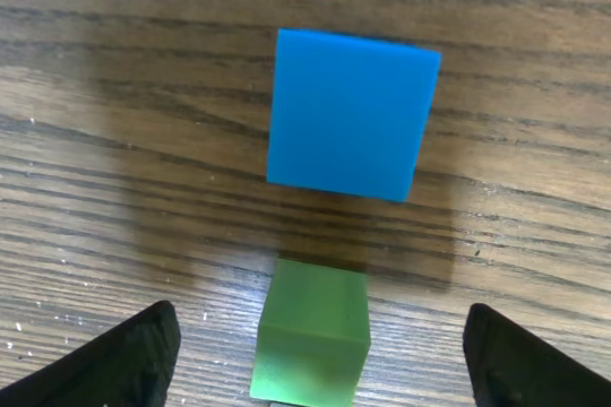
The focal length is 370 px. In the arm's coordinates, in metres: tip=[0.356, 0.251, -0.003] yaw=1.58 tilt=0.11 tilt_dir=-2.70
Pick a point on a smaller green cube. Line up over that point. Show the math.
Smaller green cube: pixel (312, 346)
Going straight down, the gripper lands at: (322, 321)
Error right in the picture ~ -0.002 m
Error up in the picture ~ 0.005 m, after correcting for the viewing angle (in raw pixels, the point is below the landing spot)
Picture right, in the arm's axes = (cos(yaw), sin(yaw)) = (cos(1.58), sin(1.58)) = (-0.009, 1.000)
Picture up, in the arm's axes = (-sin(yaw), cos(yaw)) = (-1.000, -0.009)
Move = error right * picture right + error up * picture up = -0.002 * (-0.009, 1.000) + 0.005 * (-1.000, -0.009) = (-0.005, -0.002) m
Goal = tip + move = (0.356, 0.251) + (-0.005, -0.002) = (0.351, 0.249) m
Distance to move = sqrt((-0.005)**2 + (-0.002)**2) = 0.005 m
Lined up already (within 0.02 m)? 0.005 < 0.02, so yes
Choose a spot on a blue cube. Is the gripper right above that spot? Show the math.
Blue cube: pixel (354, 113)
Going straight down, the gripper lands at: (322, 321)
Error right in the picture ~ 0.006 m
Error up in the picture ~ 0.056 m
Picture right, in the arm's axes = (cos(yaw), sin(yaw)) = (cos(1.58), sin(1.58)) = (-0.009, 1.000)
Picture up, in the arm's axes = (-sin(yaw), cos(yaw)) = (-1.000, -0.009)
Move = error right * picture right + error up * picture up = 0.006 * (-0.009, 1.000) + 0.056 * (-1.000, -0.009) = (-0.056, 0.005) m
Goal = tip + move = (0.356, 0.251) + (-0.056, 0.005) = (0.300, 0.256) m
Distance to move = sqrt((-0.056)**2 + 0.005**2) = 0.056 m
Lined up (within 0.02 m)? 0.056 >= 0.02, so no
